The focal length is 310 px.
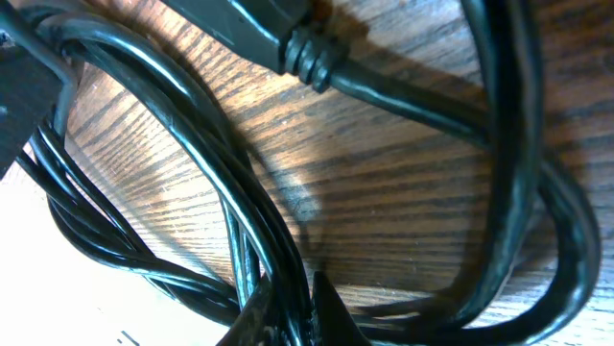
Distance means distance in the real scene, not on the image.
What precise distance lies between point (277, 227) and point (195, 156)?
2.6 centimetres

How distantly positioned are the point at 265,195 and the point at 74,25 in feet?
0.200

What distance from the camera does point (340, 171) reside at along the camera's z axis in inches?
2.60

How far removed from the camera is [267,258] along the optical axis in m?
0.076

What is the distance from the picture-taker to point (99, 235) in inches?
5.84

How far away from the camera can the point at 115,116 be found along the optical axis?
0.104 meters

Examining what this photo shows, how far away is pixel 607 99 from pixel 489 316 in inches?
2.05

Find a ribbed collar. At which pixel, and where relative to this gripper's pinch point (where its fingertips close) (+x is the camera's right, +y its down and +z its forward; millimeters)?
(306, 53), offset (1, -53, -48)

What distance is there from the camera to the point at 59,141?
13.5cm

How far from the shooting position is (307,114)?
0.062 m

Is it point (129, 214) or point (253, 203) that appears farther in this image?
point (129, 214)

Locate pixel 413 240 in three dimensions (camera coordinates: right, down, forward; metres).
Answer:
(0.024, 0.015, 0.067)

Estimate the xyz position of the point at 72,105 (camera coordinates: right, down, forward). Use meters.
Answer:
(-0.086, -0.025, 0.115)

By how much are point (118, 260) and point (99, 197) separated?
0.107 feet

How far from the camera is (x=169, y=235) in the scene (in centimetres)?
14.9

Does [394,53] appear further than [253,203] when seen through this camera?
No

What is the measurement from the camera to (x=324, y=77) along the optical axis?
0.157 feet

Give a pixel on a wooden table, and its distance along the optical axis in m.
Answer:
(385,183), 0.062 m
